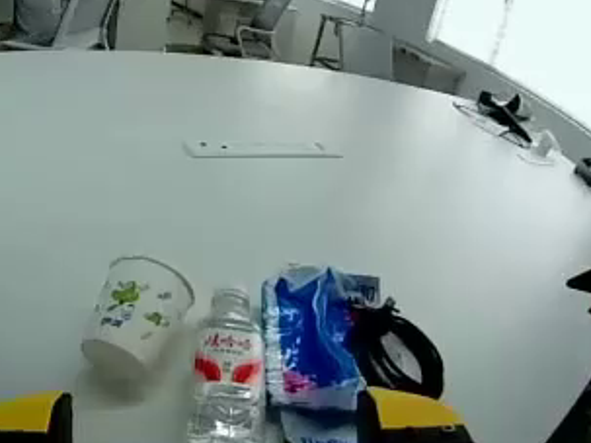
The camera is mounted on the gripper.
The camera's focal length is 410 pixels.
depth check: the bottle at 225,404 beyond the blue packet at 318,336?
No.
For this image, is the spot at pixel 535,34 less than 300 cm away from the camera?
Yes.
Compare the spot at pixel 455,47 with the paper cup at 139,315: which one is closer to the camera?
paper cup at 139,315
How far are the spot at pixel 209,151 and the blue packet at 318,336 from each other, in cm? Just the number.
38.1
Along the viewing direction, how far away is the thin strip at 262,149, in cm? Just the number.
67.8
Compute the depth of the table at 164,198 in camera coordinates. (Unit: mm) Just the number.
483
